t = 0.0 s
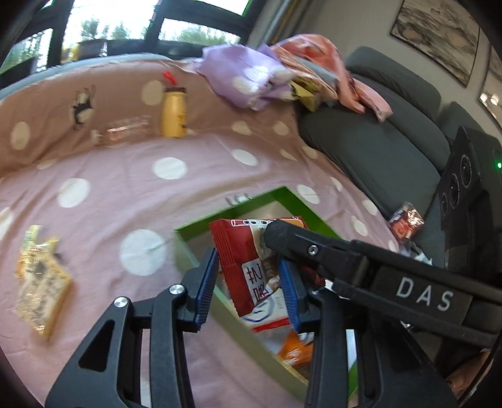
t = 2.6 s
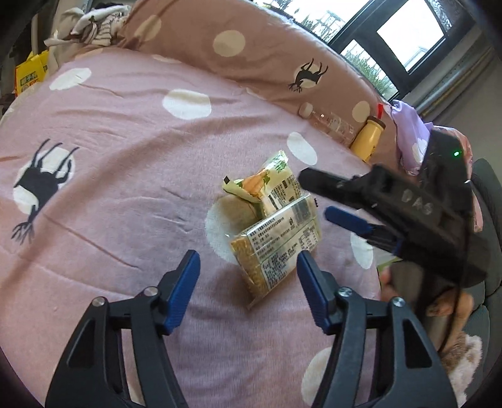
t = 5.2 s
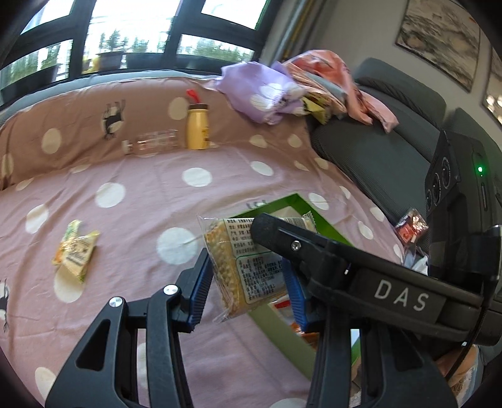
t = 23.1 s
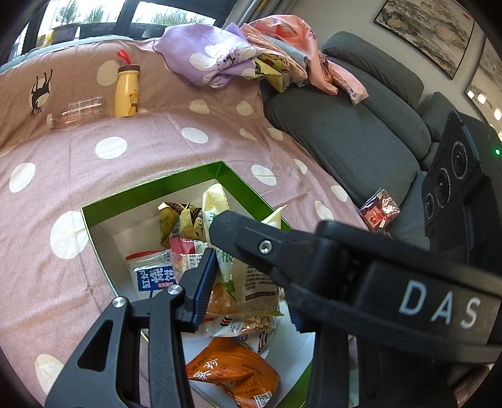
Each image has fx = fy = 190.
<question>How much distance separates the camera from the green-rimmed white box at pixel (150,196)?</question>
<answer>Around 20.7 centimetres</answer>
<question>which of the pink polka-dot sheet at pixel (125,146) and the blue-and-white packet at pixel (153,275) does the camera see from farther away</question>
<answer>The pink polka-dot sheet</answer>
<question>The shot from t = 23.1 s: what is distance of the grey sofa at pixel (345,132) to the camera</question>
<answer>Around 60.9 centimetres</answer>
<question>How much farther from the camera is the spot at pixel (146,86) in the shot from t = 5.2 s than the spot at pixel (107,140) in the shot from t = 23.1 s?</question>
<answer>12.4 centimetres</answer>
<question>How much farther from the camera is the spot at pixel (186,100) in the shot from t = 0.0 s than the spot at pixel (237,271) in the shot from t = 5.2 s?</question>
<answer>33.6 centimetres</answer>
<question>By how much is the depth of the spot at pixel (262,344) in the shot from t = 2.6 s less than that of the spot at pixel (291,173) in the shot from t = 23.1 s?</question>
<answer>39.3 centimetres</answer>
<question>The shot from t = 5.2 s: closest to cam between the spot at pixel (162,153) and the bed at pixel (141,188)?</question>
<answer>The bed at pixel (141,188)</answer>
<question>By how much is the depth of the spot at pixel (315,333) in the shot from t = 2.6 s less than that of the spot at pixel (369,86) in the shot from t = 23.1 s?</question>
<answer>47.0 centimetres</answer>
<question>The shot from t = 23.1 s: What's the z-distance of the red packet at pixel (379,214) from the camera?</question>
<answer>Around 51.2 centimetres</answer>
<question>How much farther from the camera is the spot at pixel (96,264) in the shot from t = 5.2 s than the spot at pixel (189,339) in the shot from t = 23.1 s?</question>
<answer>5.3 centimetres</answer>
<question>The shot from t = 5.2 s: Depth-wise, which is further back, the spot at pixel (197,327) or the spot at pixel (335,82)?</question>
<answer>The spot at pixel (335,82)</answer>
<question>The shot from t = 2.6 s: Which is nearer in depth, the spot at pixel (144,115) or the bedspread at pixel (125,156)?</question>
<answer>The bedspread at pixel (125,156)</answer>
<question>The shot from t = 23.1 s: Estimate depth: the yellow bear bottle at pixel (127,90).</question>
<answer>Around 33.1 centimetres</answer>
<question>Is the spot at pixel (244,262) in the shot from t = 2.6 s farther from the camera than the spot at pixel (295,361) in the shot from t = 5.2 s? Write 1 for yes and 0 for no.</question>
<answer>0</answer>
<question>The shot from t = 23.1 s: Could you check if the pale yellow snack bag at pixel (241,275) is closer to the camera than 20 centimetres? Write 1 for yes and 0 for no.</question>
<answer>1</answer>
